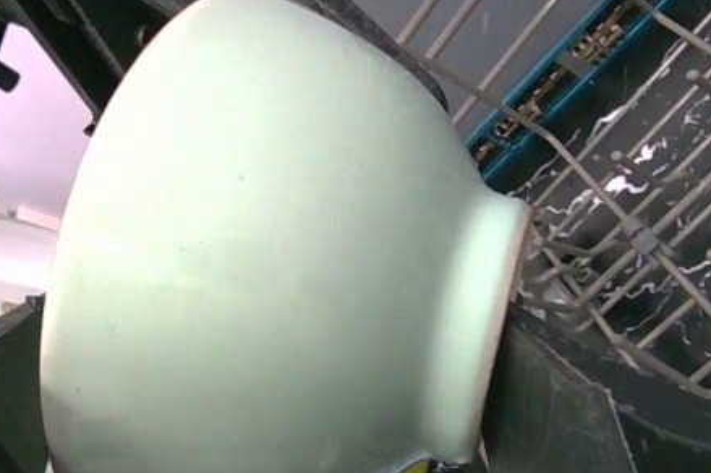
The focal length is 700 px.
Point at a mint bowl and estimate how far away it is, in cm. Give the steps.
Position in the image: (264, 266)
Edges: (64, 230), (498, 336)
Apparent span = sqrt((498 - 64)^2 + (336 - 230)^2) = 447 px
Physical span: about 7.1 cm
Depth = focal length * physical span / apparent span = 700 * 7.1 / 447 = 11.1 cm
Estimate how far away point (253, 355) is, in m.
0.104
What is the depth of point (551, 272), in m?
0.432
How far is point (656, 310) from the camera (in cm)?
37.1
